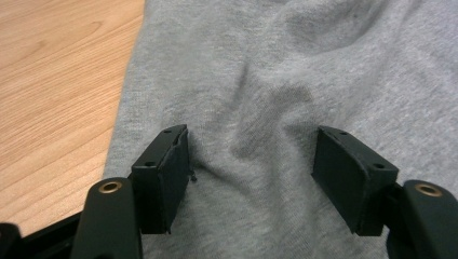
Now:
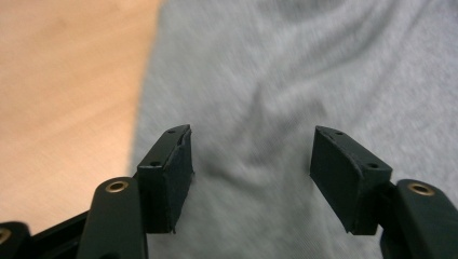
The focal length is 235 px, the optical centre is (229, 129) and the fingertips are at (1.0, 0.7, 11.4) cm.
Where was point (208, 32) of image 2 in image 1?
[190, 20]
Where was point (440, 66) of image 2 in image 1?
[452, 49]
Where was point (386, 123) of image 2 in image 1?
[392, 114]
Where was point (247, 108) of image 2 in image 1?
[232, 97]
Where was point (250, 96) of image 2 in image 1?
[235, 84]
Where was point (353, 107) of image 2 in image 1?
[352, 98]
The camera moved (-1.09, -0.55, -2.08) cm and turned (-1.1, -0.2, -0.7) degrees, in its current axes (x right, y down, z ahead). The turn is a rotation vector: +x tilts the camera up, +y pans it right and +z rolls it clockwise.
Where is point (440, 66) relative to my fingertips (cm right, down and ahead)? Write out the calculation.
Same point in image 1: (452, 49)
Lens distortion: small
With the camera's turn undone = (452, 49) rotated by (1.1, 0.2, 0.7) degrees = (456, 46)
Disparity in y = 46 − 66 = -20 px
Pixels from centre = 46 − 129 = -83 px
Depth = (focal length × move down − pixels from centre × move ahead) / disparity = (235 × (-0.55) − (-83) × (-2.08)) / (-20) = (-129.25 − 172.64) / (-20) = -301.89 / (-20) = 15.1 cm
Right of the camera ≈ 13.7 cm
Down from the camera ≈ -4.1 cm
Offset = (right, down, depth) − fingertips = (13.7, -4.1, 15.1) − (1.0, 0.7, 11.4) = (12.7, -4.8, 3.7) cm
Between the fingers? no
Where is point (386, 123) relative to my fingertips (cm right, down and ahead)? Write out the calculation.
Same point in image 1: (392, 114)
Lens distortion: small
With the camera's turn undone = (392, 114) rotated by (1.1, 0.2, 0.7) degrees = (394, 111)
Disparity in y = 111 − 123 = -12 px
Pixels from centre = 111 − 129 = -18 px
Depth = (focal length × move down − pixels from centre × move ahead) / disparity = (235 × (-0.55) − (-18) × (-2.08)) / (-12) = (-129.25 − 37.44) / (-12) = -166.69 / (-12) = 13.9 cm
Right of the camera = (x − centre x) × depth / focal length = (386 − 229) × 13.9 / 235 = 9.3 cm
Down from the camera = (y − centre y) × depth / focal length = (123 − 129) × 13.9 / 235 = -0.4 cm
Offset = (right, down, depth) − fingertips = (9.3, -0.4, 13.9) − (1.0, 0.7, 11.4) = (8.3, -1.1, 2.5) cm
Between the fingers? no
